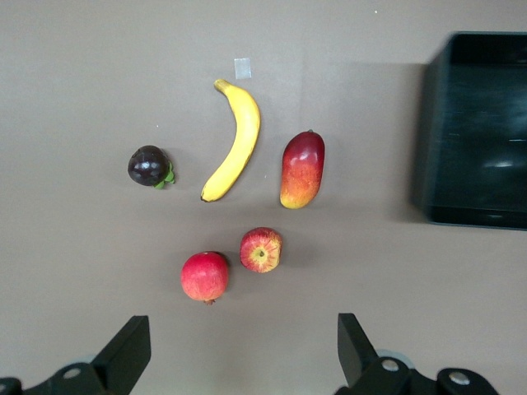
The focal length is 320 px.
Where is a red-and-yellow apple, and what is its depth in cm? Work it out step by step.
Location: (260, 246)
Edge pixels: (256, 271), (264, 227)
Span in the image = √((264 - 256)² + (271 - 227)²) = 45 px
Actual span ≈ 7.0 cm
Distance = focal length × actual span / span in the image = 320 × 7.0 / 45 = 49.8 cm
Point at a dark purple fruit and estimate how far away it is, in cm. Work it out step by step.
Location: (151, 168)
Edge pixels: (128, 167), (172, 167)
Span in the image = 172 - 128 = 44 px
Actual span ≈ 6.4 cm
Distance = focal length × actual span / span in the image = 320 × 6.4 / 44 = 46.5 cm
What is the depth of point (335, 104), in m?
0.50
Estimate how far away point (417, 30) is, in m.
0.47
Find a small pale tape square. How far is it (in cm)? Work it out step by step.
Location: (242, 65)
Edge pixels: (242, 59), (243, 78)
Span in the image = √((243 - 242)² + (78 - 59)²) = 19 px
Actual span ≈ 2.9 cm
Distance = focal length × actual span / span in the image = 320 × 2.9 / 19 = 48.8 cm
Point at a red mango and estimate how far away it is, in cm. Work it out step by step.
Location: (302, 160)
Edge pixels: (300, 207), (305, 132)
Span in the image = √((305 - 300)² + (207 - 132)²) = 75 px
Actual span ≈ 11.3 cm
Distance = focal length × actual span / span in the image = 320 × 11.3 / 75 = 48.2 cm
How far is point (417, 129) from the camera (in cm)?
50.5
